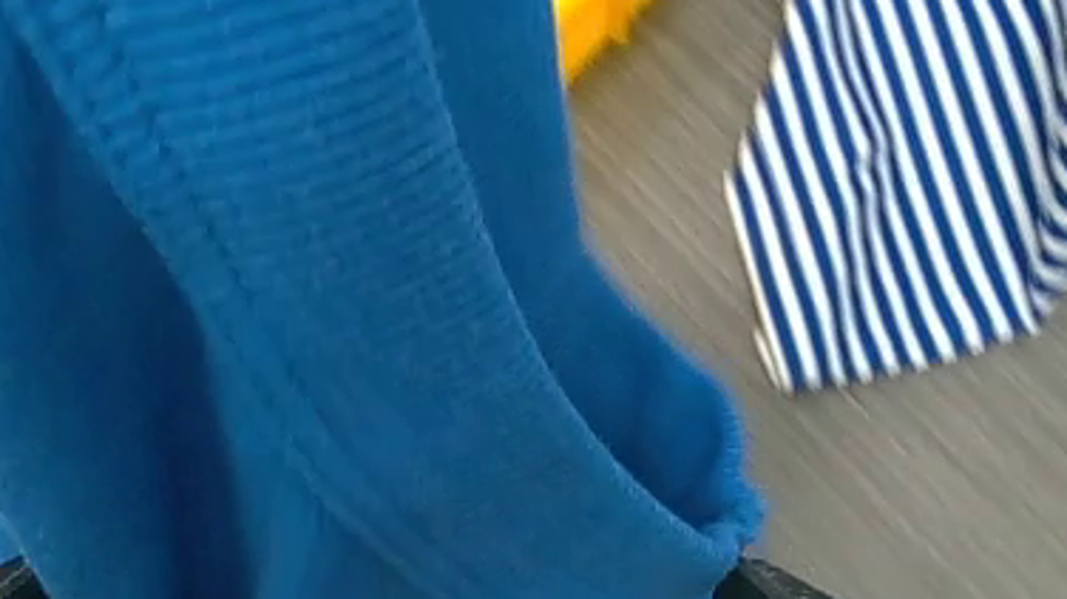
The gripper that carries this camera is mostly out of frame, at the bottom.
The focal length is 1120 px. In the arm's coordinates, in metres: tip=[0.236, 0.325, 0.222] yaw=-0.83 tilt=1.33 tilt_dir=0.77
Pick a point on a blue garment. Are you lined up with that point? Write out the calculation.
Blue garment: at (174, 58)
Spot straight below the gripper: (389, 587)
Gap right in the image ≈ -0.002 m
Gap up in the image ≈ 0.006 m
Image right, in the arm's axes = (cos(yaw), sin(yaw)) = (cos(-0.83), sin(-0.83)) = (0.675, -0.738)
Image up, in the arm's axes = (-sin(yaw), cos(yaw)) = (0.738, 0.675)
Move = gap right × image right + gap up × image up = -0.002 × (0.675, -0.738) + 0.006 × (0.738, 0.675) = (0.003, 0.006) m
New position = tip + move = (0.236, 0.325) + (0.003, 0.006) = (0.239, 0.331) m
Length of the move = √(0.003² + 0.006²) = 0.007 m
Lined up (within 0.02 m)? 0.007 < 0.02, so yes
